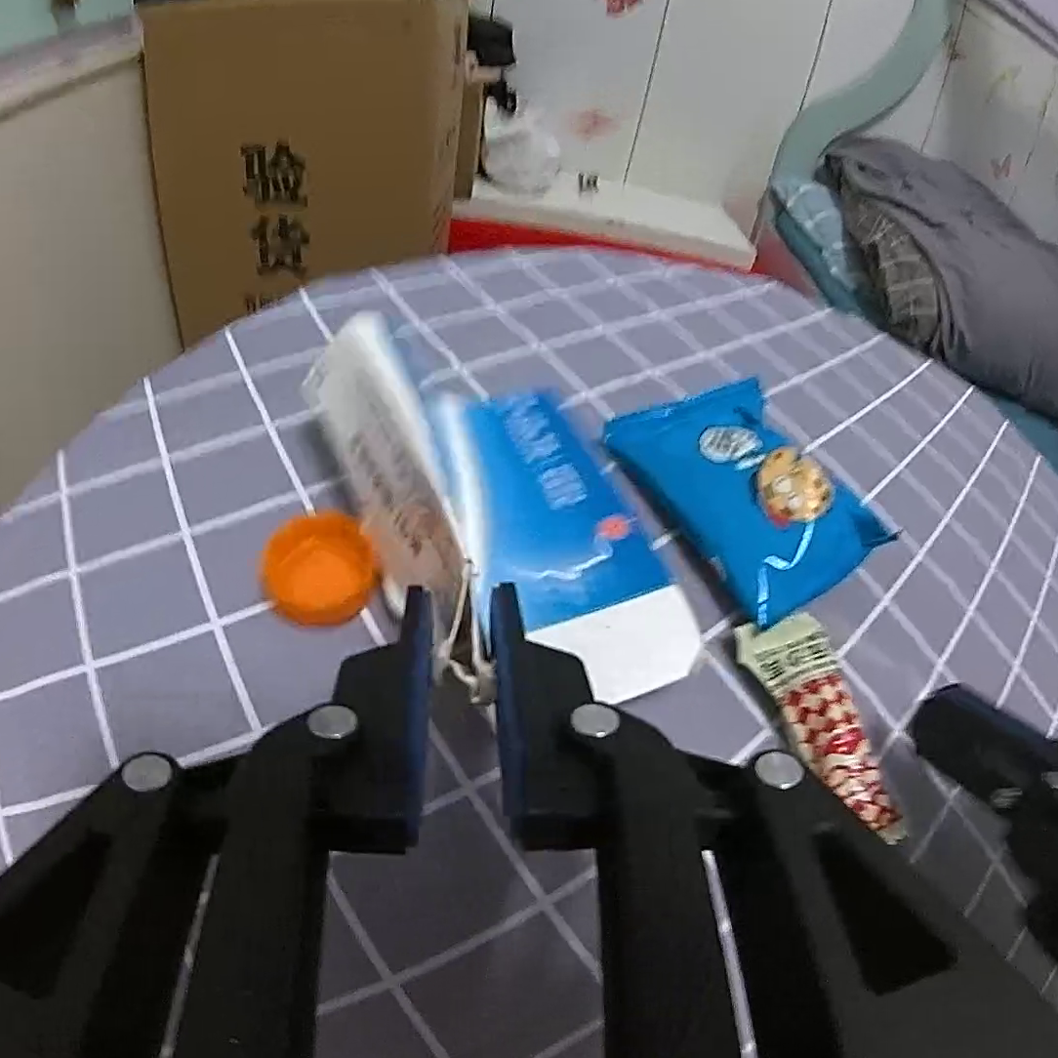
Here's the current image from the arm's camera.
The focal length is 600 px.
Q1. Would a robot that believes the blue cookie packet at pixel x=753, y=485 is further right than the orange cap at pixel x=319, y=568 in this view be mistaken?
A1. No.

Q2. In this photo, which way should my eyes move to go from the orange cap at pixel x=319, y=568 to the red-and-white snack wrapper, right or left?
A2. Right.

